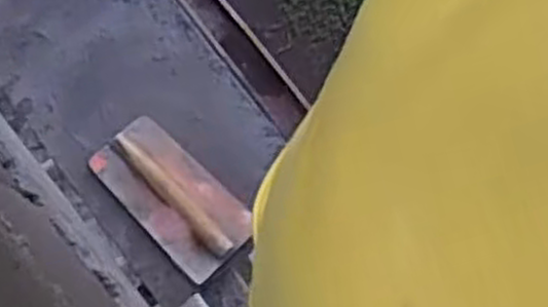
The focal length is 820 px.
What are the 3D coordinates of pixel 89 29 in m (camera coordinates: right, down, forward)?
(-0.338, -0.228, 1.509)

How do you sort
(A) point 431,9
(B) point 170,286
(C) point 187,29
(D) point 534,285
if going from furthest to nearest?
(C) point 187,29 → (B) point 170,286 → (A) point 431,9 → (D) point 534,285

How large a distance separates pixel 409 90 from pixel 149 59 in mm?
1267

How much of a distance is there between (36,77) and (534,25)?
1.35m

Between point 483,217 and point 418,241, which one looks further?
point 418,241

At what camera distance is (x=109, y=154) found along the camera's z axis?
1444 mm

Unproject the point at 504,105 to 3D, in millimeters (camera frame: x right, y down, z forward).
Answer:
(71, -15, 251)

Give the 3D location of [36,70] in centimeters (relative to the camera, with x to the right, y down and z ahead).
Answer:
(-42.9, -15.1, 148.8)

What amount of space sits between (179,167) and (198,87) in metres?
0.16

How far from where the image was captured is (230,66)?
60.68 inches

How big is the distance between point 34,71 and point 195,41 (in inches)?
11.69

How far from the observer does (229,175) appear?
57.57 inches

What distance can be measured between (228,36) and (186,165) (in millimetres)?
274

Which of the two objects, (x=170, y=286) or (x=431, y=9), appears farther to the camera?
(x=170, y=286)

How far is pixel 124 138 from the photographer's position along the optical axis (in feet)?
4.77

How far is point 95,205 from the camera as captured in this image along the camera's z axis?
55.58 inches

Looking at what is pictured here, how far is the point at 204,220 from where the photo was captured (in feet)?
4.66

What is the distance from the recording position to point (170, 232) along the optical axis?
141.3 centimetres

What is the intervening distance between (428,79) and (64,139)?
1.24m

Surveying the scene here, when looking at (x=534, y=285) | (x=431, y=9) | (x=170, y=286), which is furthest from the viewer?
(x=170, y=286)

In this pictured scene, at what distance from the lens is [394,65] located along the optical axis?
0.988 ft

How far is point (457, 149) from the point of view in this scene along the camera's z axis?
0.27 metres

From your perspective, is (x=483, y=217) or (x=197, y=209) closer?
(x=483, y=217)
